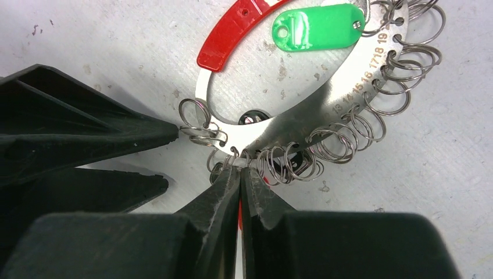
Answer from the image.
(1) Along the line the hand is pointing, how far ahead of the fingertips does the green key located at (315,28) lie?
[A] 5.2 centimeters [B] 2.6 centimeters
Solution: A
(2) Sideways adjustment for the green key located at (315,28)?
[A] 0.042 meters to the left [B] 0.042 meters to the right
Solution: B
